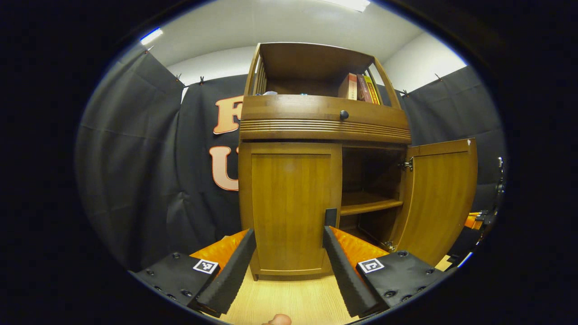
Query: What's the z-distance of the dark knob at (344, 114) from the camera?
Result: Roughly 35.7 cm.
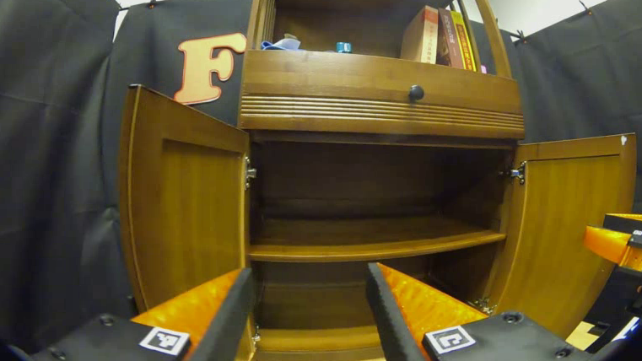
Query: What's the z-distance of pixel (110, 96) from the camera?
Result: Roughly 68.5 cm.
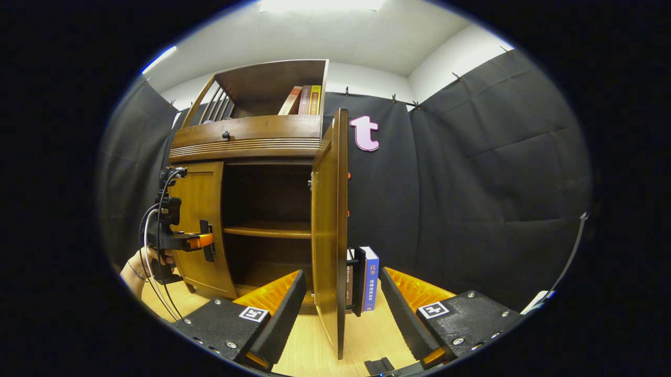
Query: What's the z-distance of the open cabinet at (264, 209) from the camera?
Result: Roughly 80.6 cm.
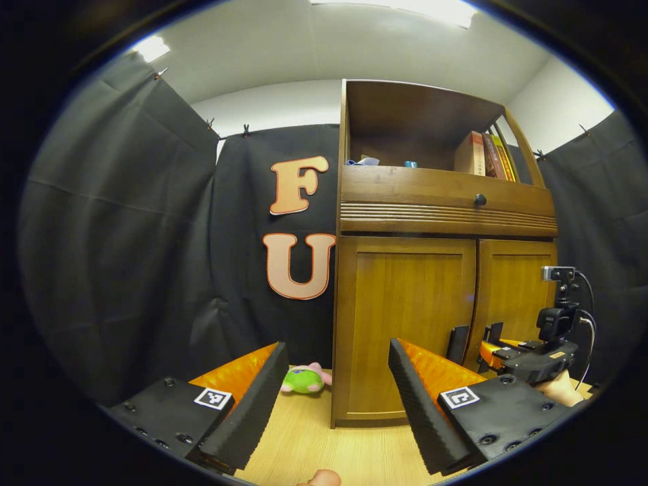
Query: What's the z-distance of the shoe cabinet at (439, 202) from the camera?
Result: Roughly 37.4 cm.
